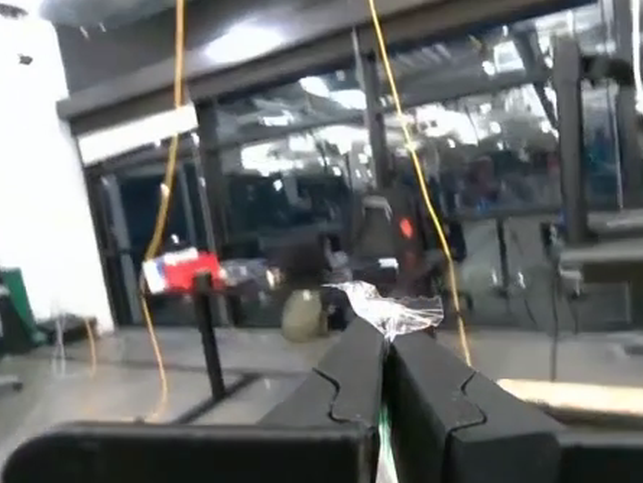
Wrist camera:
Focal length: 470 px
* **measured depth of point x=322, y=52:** 3.5 m
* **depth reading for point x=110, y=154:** 4.6 m
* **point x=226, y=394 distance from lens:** 2.9 m
